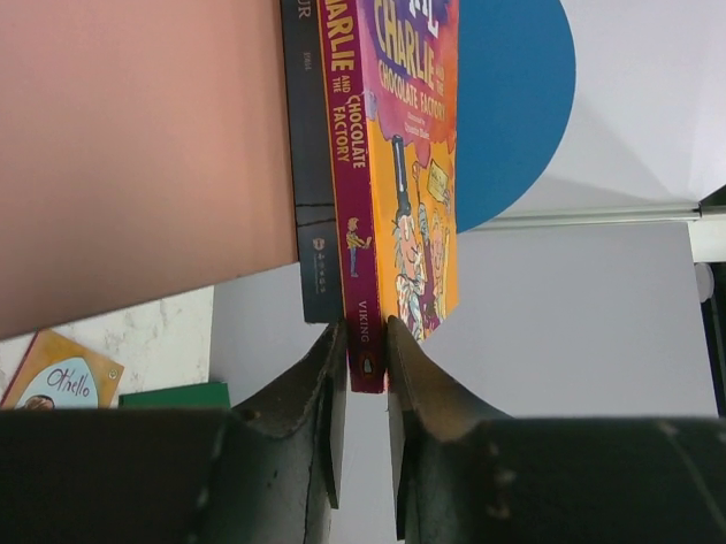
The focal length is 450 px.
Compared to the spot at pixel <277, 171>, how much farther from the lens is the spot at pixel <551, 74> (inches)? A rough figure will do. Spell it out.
five inches
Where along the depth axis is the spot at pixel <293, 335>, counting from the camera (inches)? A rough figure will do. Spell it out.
thirty-seven inches
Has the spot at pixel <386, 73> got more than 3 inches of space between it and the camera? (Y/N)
Y
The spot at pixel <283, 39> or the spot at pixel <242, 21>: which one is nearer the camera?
the spot at pixel <242, 21>
